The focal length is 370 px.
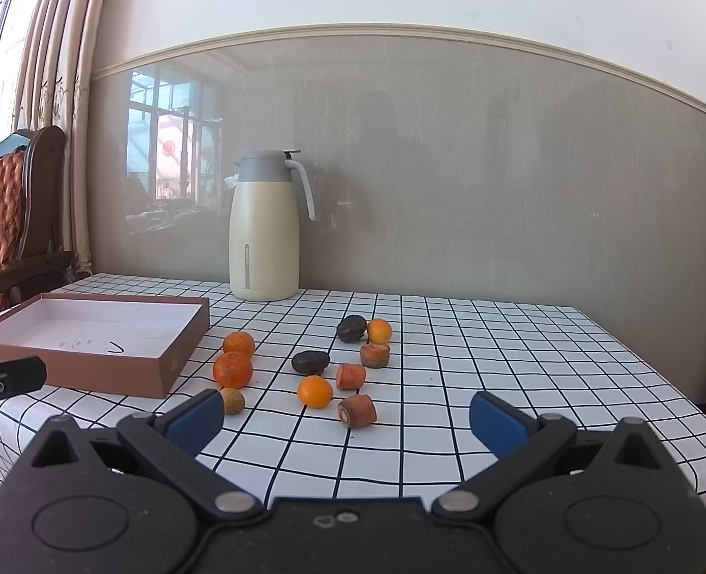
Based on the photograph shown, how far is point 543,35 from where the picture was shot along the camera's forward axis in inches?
24.73

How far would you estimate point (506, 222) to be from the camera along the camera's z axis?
72.9cm

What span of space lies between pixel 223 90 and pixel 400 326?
639mm

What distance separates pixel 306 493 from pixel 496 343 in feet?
1.271

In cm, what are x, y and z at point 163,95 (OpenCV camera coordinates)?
(-45.5, -46.9, 74.8)

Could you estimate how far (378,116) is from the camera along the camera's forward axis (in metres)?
0.713

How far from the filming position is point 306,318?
24.05 inches

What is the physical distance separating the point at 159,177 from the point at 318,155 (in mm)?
395

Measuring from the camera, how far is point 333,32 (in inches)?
26.61

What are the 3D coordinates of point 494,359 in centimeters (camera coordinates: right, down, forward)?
(18.9, 9.6, 47.7)

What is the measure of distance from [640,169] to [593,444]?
892mm

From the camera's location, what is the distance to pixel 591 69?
0.616 m

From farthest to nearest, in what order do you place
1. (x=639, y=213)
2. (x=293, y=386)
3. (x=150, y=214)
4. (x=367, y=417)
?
(x=150, y=214) > (x=639, y=213) > (x=293, y=386) > (x=367, y=417)

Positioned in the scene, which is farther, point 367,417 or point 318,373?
point 318,373

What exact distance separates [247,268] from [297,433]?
16.10 inches

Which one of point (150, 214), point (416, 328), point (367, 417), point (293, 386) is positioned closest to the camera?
point (367, 417)

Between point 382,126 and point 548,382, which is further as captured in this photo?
point 382,126

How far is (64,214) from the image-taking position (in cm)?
78.2

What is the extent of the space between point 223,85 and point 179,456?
863 millimetres

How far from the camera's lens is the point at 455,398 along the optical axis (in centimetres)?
38.1

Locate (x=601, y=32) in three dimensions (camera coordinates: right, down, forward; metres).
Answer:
(0.593, -0.615, 0.597)

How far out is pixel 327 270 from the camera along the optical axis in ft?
2.617

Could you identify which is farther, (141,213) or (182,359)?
(141,213)
